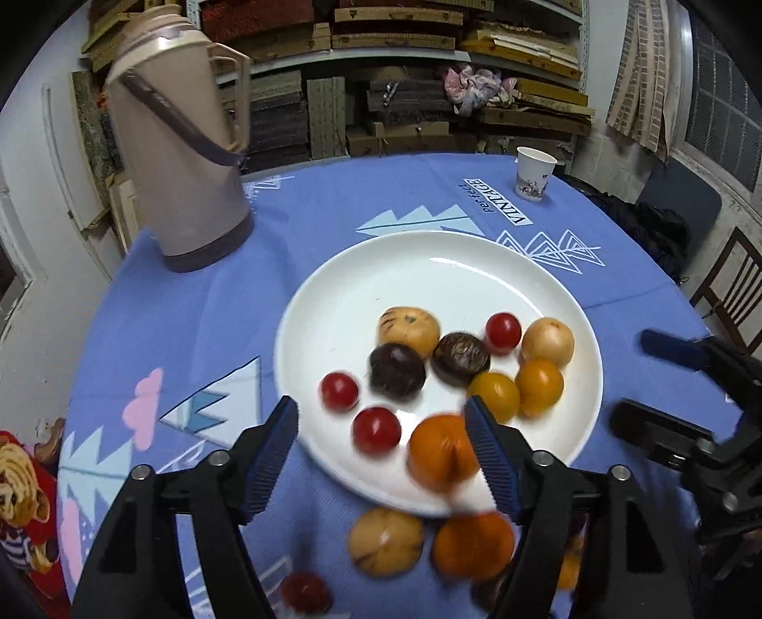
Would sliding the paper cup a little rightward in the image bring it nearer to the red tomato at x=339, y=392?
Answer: no
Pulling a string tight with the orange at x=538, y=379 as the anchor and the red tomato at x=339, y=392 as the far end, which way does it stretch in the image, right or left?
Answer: left
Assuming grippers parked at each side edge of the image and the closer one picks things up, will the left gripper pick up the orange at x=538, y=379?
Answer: no
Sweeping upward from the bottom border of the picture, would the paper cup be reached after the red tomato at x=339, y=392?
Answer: yes
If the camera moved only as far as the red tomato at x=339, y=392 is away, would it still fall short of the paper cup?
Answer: yes
